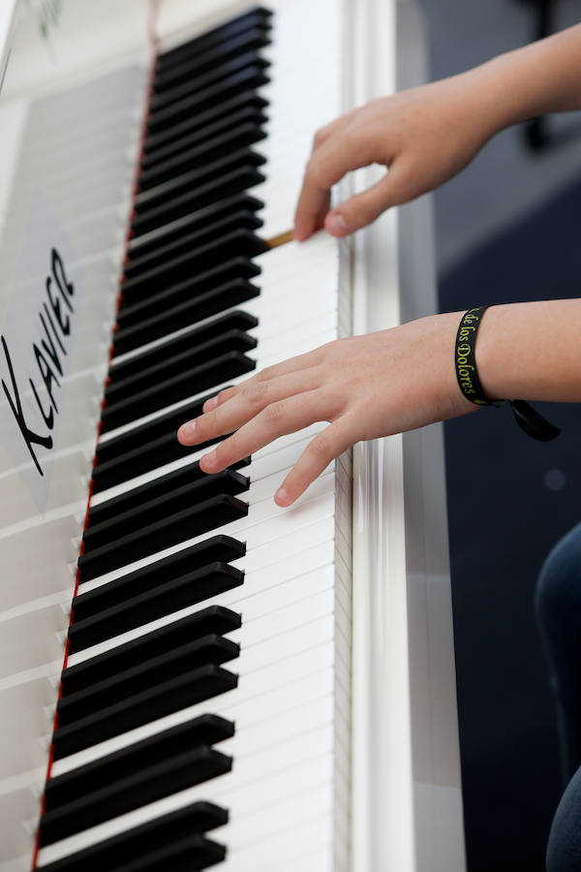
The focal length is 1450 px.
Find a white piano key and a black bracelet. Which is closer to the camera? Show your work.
White piano key: at (186, 796), depth ~ 63.3 cm
Black bracelet: at (475, 384), depth ~ 69.7 cm
Comparison: 63.3 < 69.7
Closer: white piano key
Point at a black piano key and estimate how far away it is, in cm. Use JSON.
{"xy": [133, 792], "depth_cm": 64.3}
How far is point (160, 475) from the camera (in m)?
0.767
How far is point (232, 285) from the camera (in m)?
0.841
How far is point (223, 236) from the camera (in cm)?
88.2
